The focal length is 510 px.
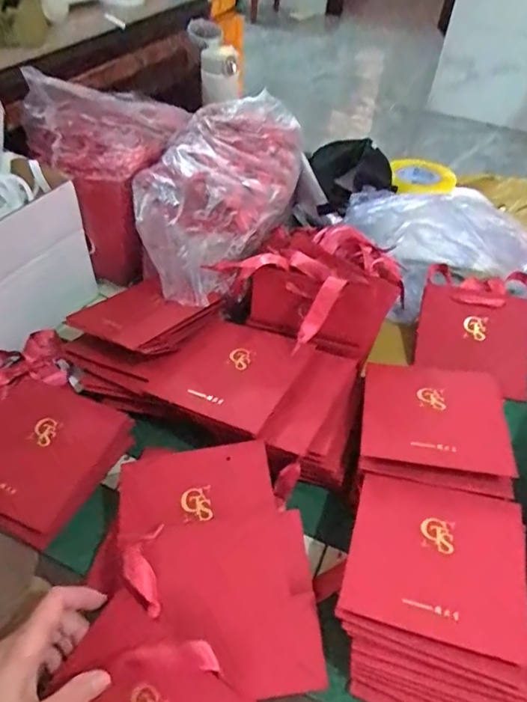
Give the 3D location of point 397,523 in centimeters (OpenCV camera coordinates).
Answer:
(11.8, 15.1, 44.7)

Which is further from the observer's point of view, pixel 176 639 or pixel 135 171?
pixel 135 171

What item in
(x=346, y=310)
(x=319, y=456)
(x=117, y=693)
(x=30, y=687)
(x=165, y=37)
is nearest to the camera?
(x=30, y=687)

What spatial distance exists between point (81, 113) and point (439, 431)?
560 millimetres

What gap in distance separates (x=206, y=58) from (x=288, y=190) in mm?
317

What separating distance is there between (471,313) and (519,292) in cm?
7.3

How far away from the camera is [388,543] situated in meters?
0.43

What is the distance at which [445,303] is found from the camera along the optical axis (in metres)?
0.67

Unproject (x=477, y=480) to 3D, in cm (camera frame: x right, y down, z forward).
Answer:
(19.9, 12.0, 47.4)

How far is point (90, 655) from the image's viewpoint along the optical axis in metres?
0.40

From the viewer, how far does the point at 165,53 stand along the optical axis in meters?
0.84

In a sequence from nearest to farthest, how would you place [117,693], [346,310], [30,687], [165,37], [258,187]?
[30,687]
[117,693]
[346,310]
[258,187]
[165,37]

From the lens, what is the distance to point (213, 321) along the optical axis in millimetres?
599

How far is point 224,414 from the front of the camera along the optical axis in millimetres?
508

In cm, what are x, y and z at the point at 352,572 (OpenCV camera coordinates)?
(7.2, 17.9, 41.1)

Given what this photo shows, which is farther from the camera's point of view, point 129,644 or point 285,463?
point 285,463

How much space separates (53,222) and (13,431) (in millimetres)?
225

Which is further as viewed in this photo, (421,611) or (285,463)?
(285,463)

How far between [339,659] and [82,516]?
0.27 meters

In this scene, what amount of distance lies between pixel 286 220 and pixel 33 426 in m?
0.51

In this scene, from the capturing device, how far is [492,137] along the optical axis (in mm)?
2094

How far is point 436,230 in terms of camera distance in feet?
2.38

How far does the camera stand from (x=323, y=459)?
0.49m
